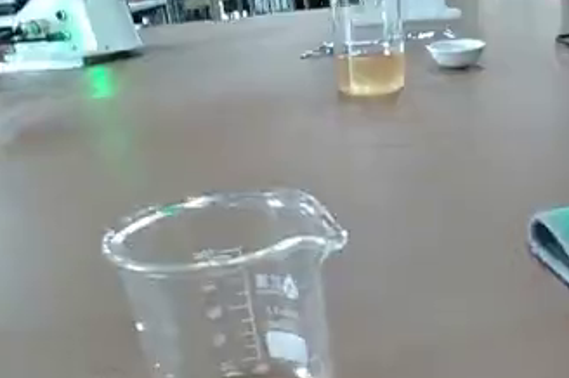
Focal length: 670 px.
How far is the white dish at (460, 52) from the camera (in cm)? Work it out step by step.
Real size: about 5.7 cm
Opposite edges: (431, 53), (481, 53)
Size in the image = 481 - 431 = 50 px
Distance from the camera = focal length * real size / size in the image = 670 * 5.7 / 50 = 76.4 cm
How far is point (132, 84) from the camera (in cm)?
88.1
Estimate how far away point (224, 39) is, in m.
1.27
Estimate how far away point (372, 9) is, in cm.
65.0
